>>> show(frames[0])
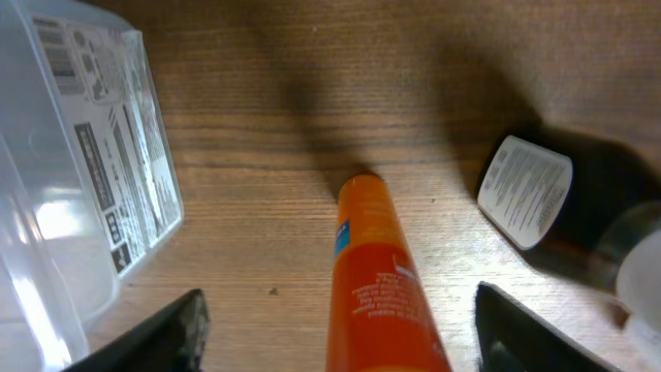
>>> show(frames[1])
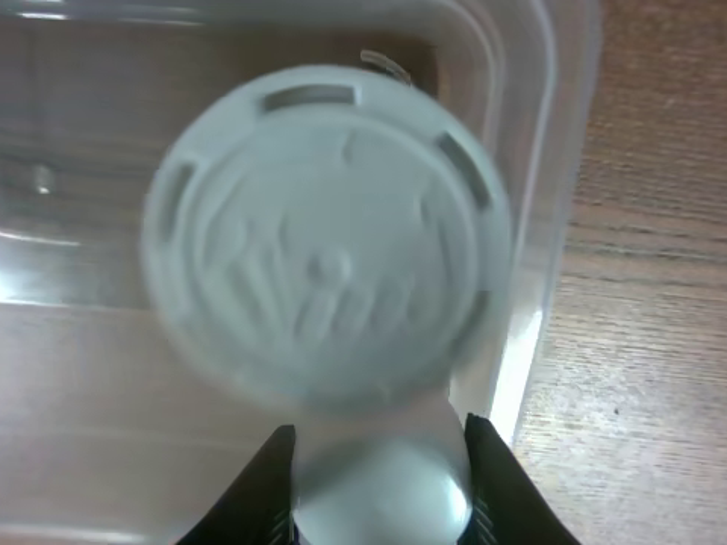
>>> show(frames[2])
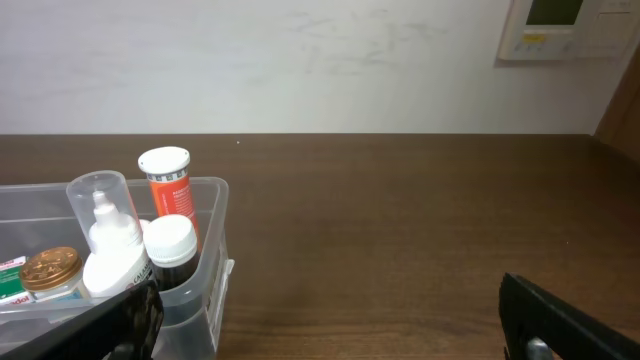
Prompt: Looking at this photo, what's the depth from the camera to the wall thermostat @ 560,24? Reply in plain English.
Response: Approximately 535 millimeters.

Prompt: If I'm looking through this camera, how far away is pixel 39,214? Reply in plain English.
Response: 293 millimeters or so.

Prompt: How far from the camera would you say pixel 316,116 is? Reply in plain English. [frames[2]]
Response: Roughly 620 millimeters from the viewpoint.

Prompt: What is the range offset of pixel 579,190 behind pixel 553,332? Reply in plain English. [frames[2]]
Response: Approximately 394 millimeters.

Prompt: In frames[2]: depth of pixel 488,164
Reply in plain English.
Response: Pixel 488,164 sits about 527 millimeters away.

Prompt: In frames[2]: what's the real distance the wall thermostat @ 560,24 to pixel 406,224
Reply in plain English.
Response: Around 455 millimeters, point to point.

